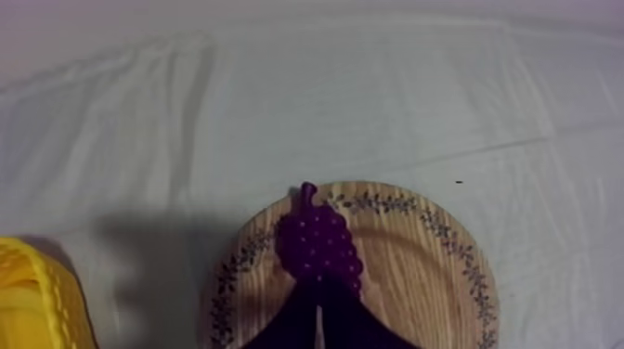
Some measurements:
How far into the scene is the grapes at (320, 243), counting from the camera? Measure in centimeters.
~38.5 cm
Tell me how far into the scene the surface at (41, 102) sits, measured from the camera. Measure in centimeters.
~41.7 cm
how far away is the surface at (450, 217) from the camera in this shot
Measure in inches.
~17.0 in
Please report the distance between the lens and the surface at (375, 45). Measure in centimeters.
~51.3 cm
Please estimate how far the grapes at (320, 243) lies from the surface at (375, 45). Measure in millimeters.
~312 mm
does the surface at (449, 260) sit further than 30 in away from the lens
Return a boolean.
false
